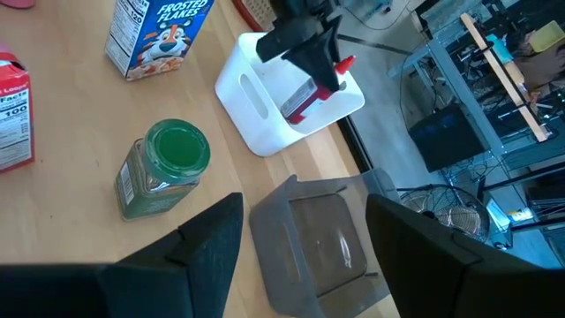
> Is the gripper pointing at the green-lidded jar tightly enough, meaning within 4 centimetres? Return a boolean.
false
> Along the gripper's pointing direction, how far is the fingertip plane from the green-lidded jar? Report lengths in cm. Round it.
8
